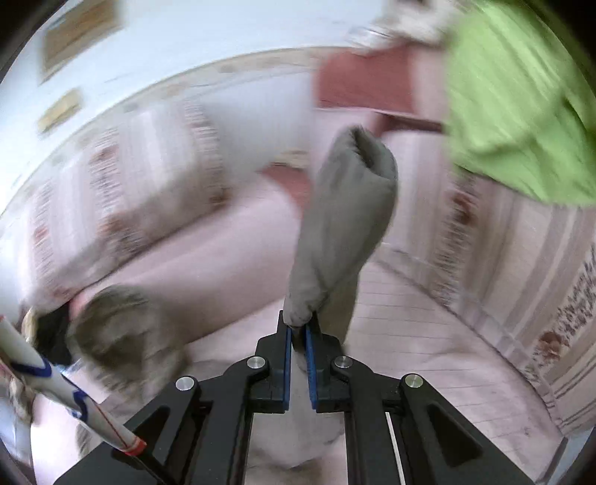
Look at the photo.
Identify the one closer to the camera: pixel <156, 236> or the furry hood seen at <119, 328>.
furry hood seen at <119, 328>
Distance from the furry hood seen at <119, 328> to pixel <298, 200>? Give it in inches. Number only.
19.7
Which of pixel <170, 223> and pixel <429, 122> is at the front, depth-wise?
pixel <429, 122>
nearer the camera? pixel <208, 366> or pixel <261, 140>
pixel <208, 366>
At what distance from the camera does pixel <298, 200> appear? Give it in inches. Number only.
20.8
